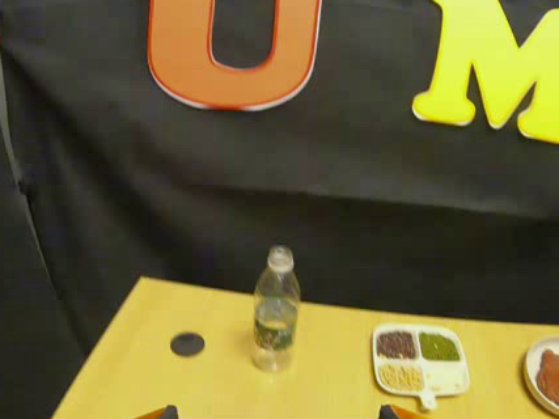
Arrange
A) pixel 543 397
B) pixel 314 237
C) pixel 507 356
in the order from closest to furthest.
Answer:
pixel 543 397, pixel 507 356, pixel 314 237

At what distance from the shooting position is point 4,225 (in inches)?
28.52

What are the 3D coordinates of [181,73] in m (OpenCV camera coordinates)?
(-0.167, -0.263, 0.665)

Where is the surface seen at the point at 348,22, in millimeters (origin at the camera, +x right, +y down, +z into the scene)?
(109, -348, 614)

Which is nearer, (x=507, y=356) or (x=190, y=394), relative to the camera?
(x=190, y=394)

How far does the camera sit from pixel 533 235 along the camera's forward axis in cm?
71.6

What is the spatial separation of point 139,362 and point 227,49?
0.576 metres

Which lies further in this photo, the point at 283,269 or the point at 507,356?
the point at 507,356

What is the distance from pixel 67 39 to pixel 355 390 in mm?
812

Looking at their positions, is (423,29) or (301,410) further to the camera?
(423,29)

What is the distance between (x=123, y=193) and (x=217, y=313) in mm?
323

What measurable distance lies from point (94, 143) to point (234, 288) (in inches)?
16.87

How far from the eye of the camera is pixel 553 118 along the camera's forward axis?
63.2cm

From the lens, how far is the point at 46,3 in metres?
0.587

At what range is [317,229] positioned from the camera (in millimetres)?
767

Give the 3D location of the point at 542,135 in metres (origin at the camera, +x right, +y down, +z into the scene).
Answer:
(0.480, -0.165, 0.650)

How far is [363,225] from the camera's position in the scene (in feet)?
2.490

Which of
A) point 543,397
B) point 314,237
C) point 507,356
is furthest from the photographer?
point 314,237

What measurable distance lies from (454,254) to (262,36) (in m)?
0.580

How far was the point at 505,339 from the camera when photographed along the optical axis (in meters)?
0.636

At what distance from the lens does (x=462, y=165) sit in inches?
27.84

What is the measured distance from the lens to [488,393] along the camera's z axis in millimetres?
521

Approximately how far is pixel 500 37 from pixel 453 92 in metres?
0.150
